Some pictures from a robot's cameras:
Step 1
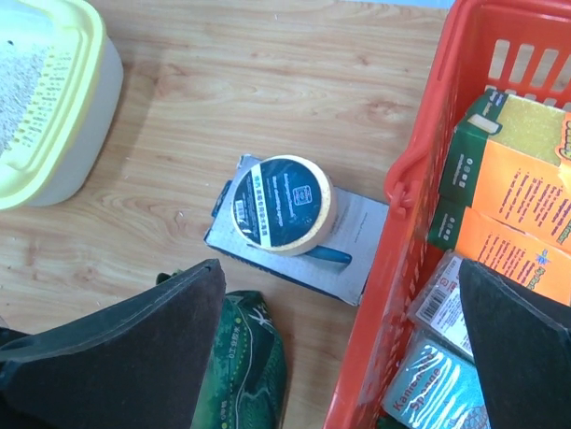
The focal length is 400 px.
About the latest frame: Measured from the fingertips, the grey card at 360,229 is 28.8 cm away.
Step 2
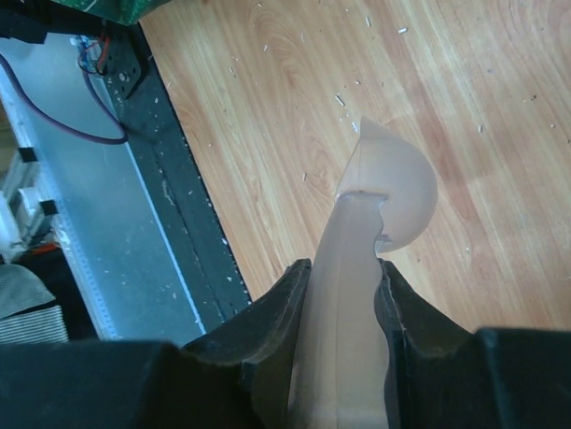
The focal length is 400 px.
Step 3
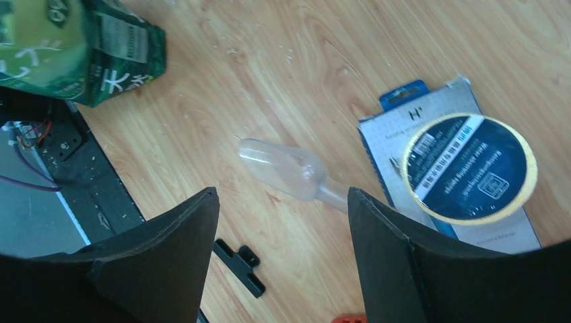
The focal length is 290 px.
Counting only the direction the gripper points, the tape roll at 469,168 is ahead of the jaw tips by 7.6 cm.
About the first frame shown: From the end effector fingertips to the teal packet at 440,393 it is 22.7 cm.
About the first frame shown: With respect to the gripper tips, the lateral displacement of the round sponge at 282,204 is 5.4 cm to the left.
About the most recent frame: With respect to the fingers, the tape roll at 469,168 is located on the right.
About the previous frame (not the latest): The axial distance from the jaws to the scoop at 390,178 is 4.1 cm.
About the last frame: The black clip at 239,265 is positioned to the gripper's left.
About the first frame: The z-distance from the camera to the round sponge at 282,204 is 41.3 cm.
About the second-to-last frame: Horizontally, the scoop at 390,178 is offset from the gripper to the right.
